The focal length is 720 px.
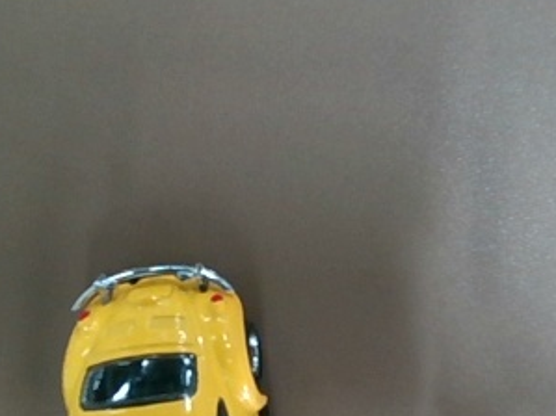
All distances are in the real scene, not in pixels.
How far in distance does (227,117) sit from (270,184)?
0.76 inches

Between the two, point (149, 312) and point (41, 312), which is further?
point (41, 312)

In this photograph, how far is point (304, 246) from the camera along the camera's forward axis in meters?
0.177

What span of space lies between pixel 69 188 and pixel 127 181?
0.015 meters

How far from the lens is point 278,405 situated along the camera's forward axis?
0.180 m

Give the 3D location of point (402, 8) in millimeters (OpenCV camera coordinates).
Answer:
(30, -48, 172)

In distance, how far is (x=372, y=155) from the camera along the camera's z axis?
174 millimetres

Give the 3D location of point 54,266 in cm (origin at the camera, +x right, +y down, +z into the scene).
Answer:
(-5.6, 1.5, 18.6)

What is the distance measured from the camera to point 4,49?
0.609ft

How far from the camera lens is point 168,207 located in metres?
0.181

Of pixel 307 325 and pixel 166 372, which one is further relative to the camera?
pixel 307 325

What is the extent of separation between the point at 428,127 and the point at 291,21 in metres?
0.042

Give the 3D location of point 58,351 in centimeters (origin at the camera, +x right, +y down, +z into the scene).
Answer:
(-5.5, 3.7, 18.7)

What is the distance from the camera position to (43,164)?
0.185 meters

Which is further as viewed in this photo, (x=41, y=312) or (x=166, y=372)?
(x=41, y=312)

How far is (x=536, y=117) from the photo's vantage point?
16.8 centimetres

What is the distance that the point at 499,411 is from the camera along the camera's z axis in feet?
0.563

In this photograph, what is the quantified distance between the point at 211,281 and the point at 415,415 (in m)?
0.060

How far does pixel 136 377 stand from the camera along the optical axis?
154 mm

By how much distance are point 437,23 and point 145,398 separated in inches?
4.26
